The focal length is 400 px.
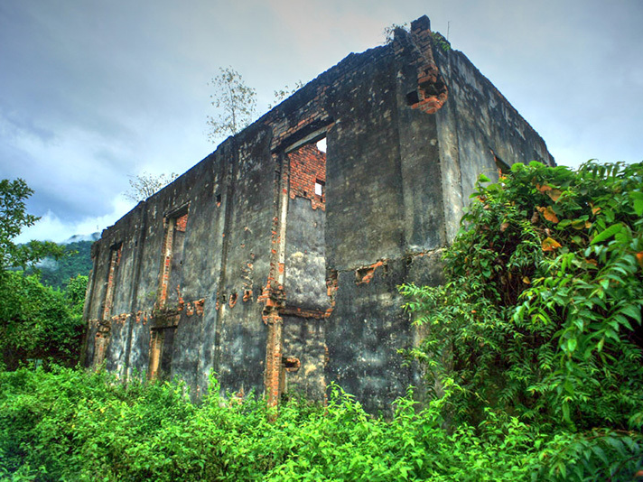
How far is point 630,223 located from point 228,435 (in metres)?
3.94

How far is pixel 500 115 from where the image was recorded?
23.7ft

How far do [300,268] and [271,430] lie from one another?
3.89 metres

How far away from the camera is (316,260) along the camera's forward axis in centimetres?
798

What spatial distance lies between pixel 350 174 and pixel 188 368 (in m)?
5.44

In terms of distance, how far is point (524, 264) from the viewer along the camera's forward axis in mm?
3686

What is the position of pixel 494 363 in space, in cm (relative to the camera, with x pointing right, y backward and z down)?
(164, -382, 116)

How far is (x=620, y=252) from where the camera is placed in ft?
6.59

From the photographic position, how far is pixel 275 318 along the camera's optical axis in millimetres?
6704

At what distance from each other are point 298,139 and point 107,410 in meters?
5.31

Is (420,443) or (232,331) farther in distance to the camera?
(232,331)

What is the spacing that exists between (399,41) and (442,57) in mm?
630

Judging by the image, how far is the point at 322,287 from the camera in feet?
26.1

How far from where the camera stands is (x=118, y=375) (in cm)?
1111

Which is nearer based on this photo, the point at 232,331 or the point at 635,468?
the point at 635,468

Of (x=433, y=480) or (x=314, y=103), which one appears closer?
(x=433, y=480)

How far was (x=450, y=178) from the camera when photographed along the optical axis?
4.92 metres

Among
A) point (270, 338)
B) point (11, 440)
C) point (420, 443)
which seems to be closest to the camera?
point (420, 443)

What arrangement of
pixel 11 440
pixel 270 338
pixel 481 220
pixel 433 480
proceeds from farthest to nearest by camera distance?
pixel 270 338 > pixel 11 440 > pixel 481 220 > pixel 433 480

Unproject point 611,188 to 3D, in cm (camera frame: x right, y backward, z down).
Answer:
(232, -323, -42)

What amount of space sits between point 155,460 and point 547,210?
4.23 m

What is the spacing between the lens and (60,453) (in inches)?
174

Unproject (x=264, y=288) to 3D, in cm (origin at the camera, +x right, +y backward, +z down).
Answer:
(-100, -693, 82)
